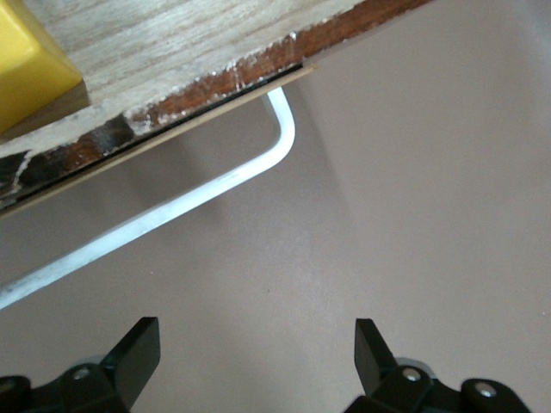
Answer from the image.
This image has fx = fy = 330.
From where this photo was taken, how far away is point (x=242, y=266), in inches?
Maybe 12.3in.

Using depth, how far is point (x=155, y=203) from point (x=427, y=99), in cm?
It's about 28.3cm.

